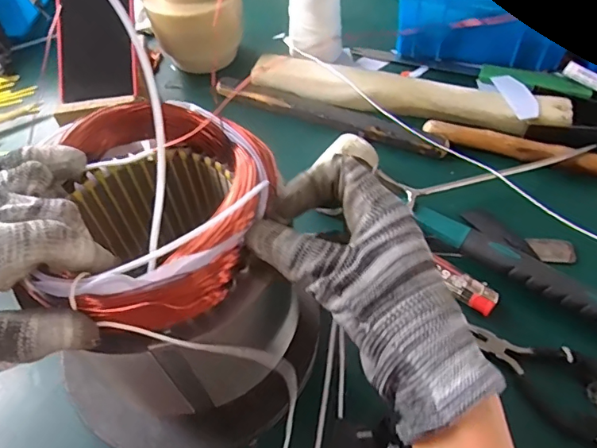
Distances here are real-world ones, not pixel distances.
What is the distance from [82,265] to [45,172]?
53 millimetres

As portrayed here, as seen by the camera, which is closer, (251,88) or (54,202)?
(54,202)

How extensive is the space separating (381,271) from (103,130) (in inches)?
7.08

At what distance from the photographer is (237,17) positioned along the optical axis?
21.91 inches

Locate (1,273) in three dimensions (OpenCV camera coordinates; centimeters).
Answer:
(-12.4, 2.1, 20.2)

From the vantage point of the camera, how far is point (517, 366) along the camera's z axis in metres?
0.348

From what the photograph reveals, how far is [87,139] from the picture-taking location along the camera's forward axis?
0.915ft

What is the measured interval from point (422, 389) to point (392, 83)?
15.04 inches

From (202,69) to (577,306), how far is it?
1.513ft

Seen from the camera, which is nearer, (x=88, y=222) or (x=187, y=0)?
(x=88, y=222)

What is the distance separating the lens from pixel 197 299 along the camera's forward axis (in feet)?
0.756

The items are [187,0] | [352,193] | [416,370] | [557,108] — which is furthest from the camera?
[187,0]

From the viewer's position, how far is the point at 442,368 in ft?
0.666

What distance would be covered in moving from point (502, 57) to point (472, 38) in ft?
0.135

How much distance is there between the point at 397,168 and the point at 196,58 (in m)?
0.269

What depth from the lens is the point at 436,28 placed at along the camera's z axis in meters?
0.551

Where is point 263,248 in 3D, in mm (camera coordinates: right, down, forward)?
(-17, 12, 244)

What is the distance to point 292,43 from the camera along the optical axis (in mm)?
585

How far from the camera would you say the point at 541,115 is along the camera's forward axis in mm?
479

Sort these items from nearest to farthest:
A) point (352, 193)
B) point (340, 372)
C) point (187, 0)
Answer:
point (352, 193)
point (340, 372)
point (187, 0)

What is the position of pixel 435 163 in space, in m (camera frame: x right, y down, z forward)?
(0.138, -0.061, 0.488)

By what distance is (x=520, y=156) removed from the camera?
1.529 ft

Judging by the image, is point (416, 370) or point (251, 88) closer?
point (416, 370)
